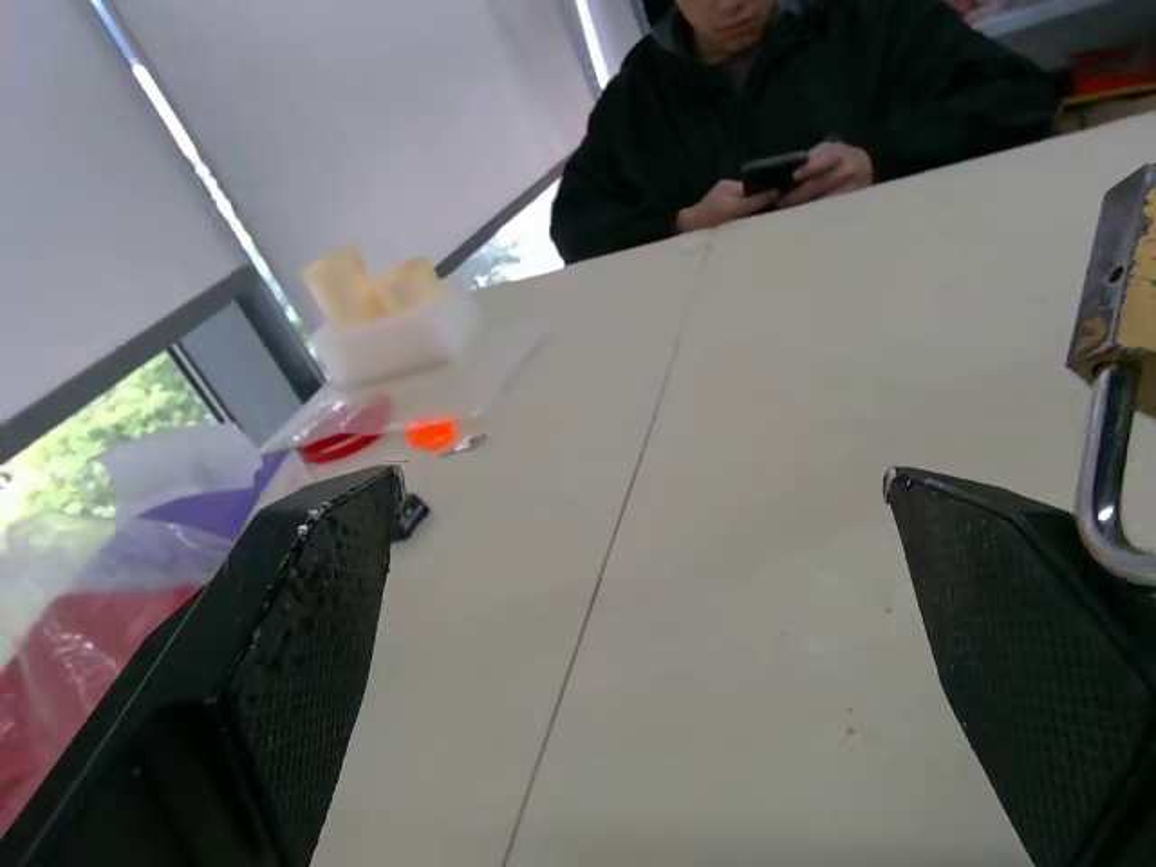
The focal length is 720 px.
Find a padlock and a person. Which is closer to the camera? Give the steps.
Padlock: pixel (1120, 271), depth: about 7.2 cm
Person: pixel (813, 91), depth: about 89.9 cm
Comparison: 7.2 < 89.9
Closer to the camera: padlock
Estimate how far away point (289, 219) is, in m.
0.938
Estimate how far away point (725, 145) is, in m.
0.932
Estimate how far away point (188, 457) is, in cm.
38.2
